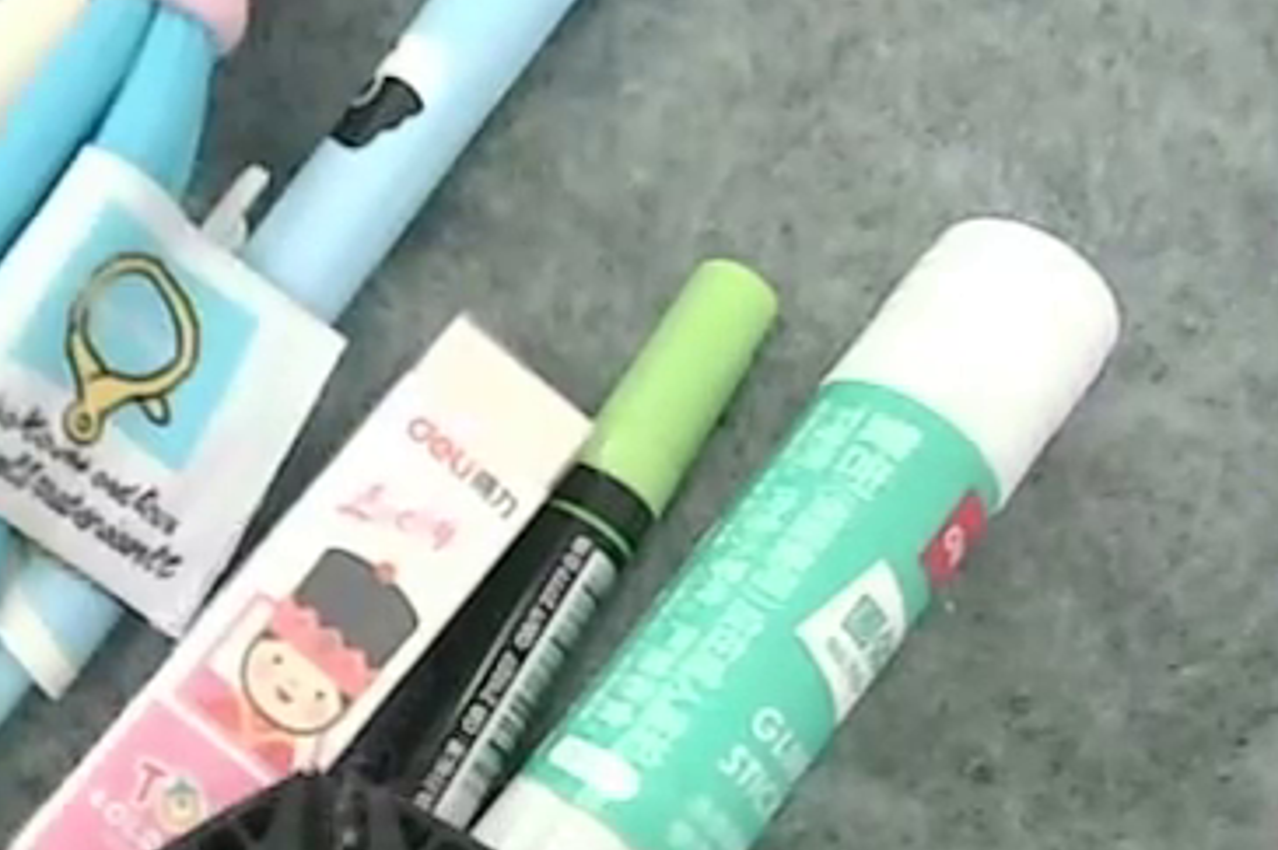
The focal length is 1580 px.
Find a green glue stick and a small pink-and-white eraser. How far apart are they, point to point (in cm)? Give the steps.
Green glue stick: at (796, 599), depth ≈ 13.2 cm
Small pink-and-white eraser: at (309, 652), depth ≈ 12.7 cm
Offset in the image plane ≈ 4.0 cm
Depth offset = 13.2 - 12.7 = 0.5 cm
Total distance = sqrt(offset in the image plane^2 + depth offset^2) = sqrt(4.0^2 + 0.5^2) = 4.0 cm
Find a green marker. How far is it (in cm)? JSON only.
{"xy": [589, 533], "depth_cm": 14.0}
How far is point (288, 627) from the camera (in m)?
0.127
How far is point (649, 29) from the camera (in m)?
0.158
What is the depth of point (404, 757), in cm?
13.7
